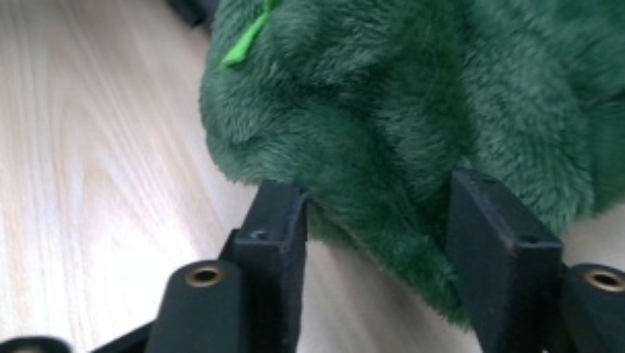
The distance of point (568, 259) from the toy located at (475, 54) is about 7.1cm.
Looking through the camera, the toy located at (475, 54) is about 12.0cm away.
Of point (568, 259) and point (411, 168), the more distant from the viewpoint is point (568, 259).
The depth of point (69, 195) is 18.0cm.
